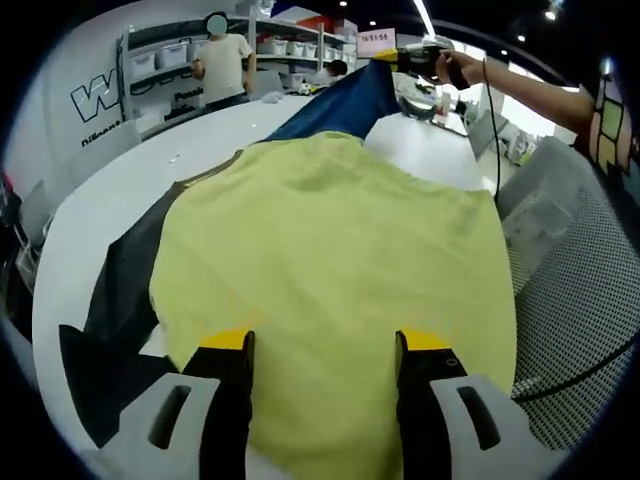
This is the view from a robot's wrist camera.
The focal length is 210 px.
Input: Find the distance between point <375, 239> and the camera. Give it in mm. No need to be exact. Reply in plain English.
Output: The depth is 185mm.
Input: Tell me the distance from the camera to point <269, 362>. Give it in mm. No need to be exact. Reply in plain English.
Output: About 108mm from the camera.
Input: What is the true 3D distance from point <373, 332> to point <269, 362>? Give it in mm. No need to be exact. Reply in plain English.
Output: Somewhere around 68mm.
